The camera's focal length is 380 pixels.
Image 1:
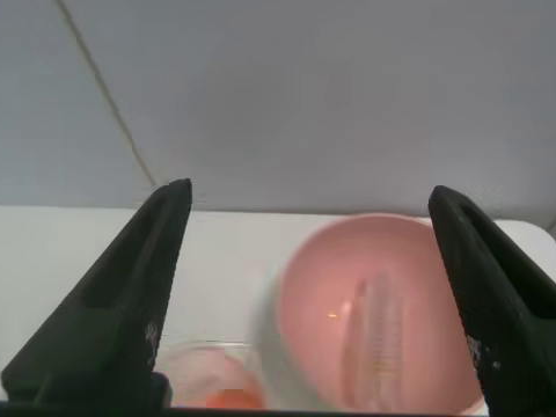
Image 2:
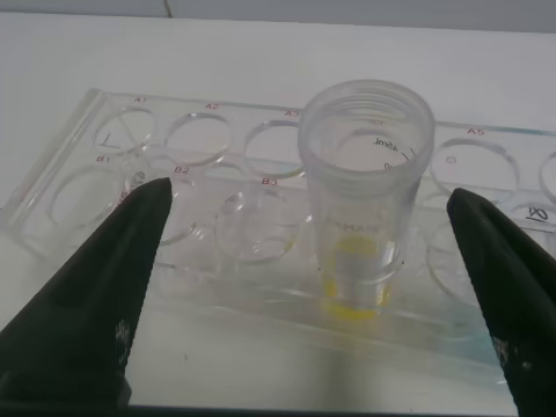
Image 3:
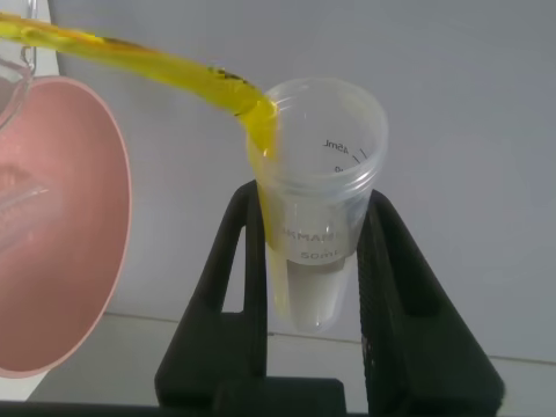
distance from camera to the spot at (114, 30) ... 11in
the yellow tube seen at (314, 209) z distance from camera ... 4in
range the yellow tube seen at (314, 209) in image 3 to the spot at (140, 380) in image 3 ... 14in
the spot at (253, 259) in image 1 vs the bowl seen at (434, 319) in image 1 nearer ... The bowl seen at (434, 319) in image 1
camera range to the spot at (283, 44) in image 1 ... 10in
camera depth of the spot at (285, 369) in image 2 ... 7in
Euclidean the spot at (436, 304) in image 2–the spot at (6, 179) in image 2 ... 11in
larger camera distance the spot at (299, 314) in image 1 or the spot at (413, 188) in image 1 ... The spot at (413, 188) in image 1
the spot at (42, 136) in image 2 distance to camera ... 11in
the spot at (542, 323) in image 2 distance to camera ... 3in
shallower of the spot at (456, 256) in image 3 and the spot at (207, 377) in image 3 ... The spot at (207, 377) in image 3
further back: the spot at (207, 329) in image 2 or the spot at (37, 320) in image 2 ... The spot at (207, 329) in image 2
